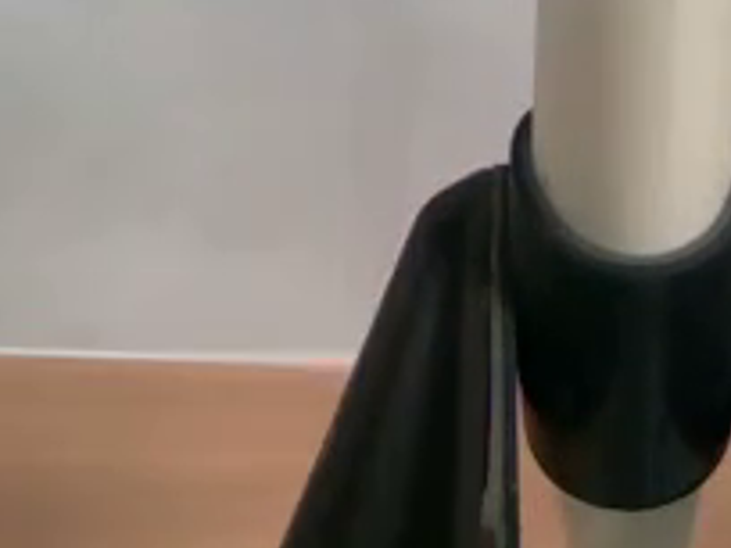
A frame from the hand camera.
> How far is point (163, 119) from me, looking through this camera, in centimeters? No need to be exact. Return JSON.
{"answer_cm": 66}
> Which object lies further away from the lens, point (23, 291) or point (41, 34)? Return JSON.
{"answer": "point (23, 291)"}
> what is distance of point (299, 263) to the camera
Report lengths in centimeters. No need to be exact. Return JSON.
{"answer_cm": 71}
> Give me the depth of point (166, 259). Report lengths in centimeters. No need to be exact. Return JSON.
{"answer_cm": 71}
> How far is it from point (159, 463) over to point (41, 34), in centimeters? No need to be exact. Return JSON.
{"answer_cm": 24}
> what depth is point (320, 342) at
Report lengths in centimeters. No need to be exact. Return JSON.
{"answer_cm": 75}
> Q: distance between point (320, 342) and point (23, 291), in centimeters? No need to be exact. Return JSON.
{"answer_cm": 18}
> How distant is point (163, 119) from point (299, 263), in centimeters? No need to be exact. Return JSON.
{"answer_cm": 12}
